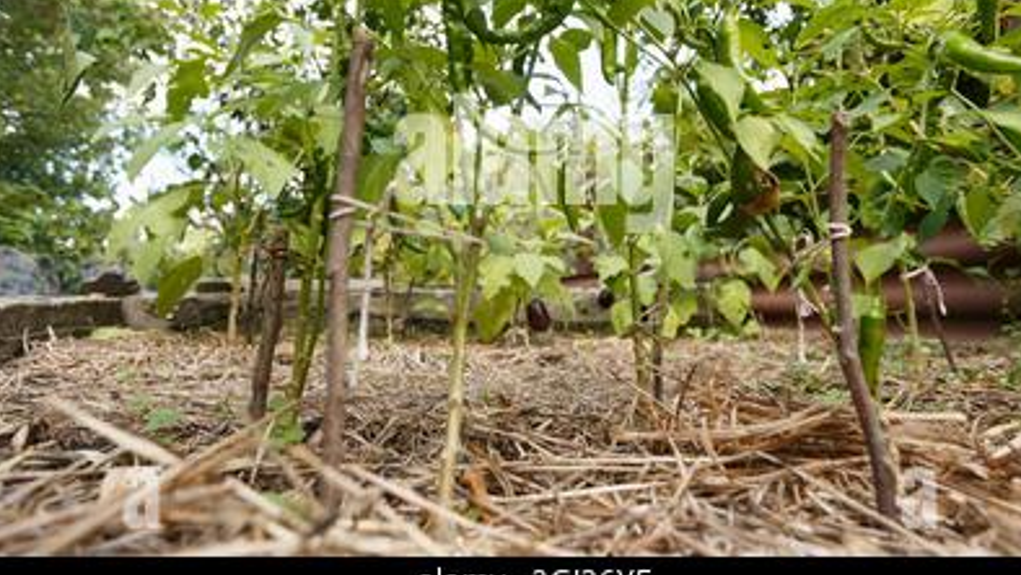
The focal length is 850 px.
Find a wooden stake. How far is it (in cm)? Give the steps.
Location: (345, 247)
Endpoints: (330, 501), (356, 29)
Size in pixels = √((356 - 330)² + (501 - 29)²) = 473 px
Physical size ≈ 39.7 cm
Depth = focal length · physical size / size in pixels = 850 · 39.7 / 473 = 71.3 cm
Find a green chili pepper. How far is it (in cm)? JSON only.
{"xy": [986, 55], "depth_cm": 79.1}
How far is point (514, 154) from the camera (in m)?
0.820
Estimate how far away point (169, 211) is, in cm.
78.4
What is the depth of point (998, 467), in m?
0.826
